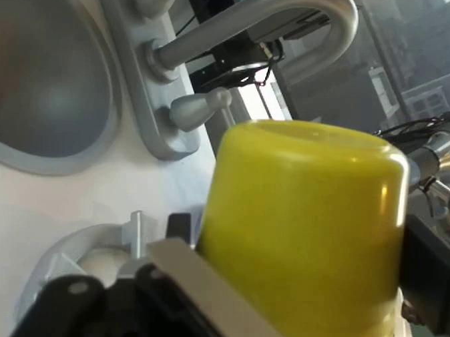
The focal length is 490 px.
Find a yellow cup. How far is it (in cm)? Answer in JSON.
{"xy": [307, 227], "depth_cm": 12.0}
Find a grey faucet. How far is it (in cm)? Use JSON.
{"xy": [254, 14], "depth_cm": 34.9}
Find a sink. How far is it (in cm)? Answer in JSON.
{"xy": [7, 54], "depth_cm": 30.9}
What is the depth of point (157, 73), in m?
0.38
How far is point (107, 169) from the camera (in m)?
0.33
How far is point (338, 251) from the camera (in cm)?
12.1
